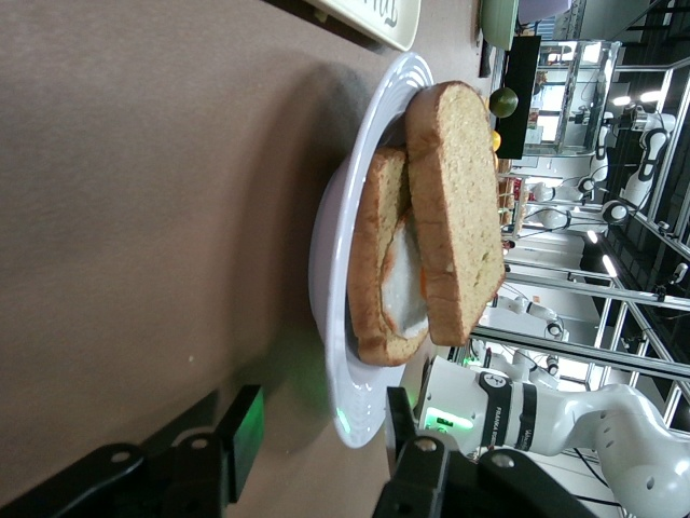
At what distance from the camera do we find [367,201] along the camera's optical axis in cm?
20.6

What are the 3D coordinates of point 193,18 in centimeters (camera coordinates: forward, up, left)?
(11.4, 6.7, 4.3)

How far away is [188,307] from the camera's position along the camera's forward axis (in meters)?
0.13

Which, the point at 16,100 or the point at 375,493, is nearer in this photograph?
the point at 16,100

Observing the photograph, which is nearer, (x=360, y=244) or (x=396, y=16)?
(x=360, y=244)

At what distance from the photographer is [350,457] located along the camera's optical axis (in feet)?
1.13

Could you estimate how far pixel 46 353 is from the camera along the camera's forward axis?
0.09m

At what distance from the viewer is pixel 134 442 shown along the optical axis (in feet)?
0.39

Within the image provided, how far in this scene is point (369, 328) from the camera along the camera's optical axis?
0.777 feet

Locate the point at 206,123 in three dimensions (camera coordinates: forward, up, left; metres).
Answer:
(0.125, 0.042, 0.043)

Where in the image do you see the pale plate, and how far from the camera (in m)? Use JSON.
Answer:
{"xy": [332, 281], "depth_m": 0.150}

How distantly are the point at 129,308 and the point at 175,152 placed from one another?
44 mm

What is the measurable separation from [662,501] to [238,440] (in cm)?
67.5

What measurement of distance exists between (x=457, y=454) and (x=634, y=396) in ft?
2.52

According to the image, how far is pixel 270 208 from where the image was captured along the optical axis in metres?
0.17

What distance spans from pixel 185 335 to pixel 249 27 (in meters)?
0.10

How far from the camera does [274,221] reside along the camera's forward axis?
0.17 metres

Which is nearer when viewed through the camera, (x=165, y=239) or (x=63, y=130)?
(x=63, y=130)
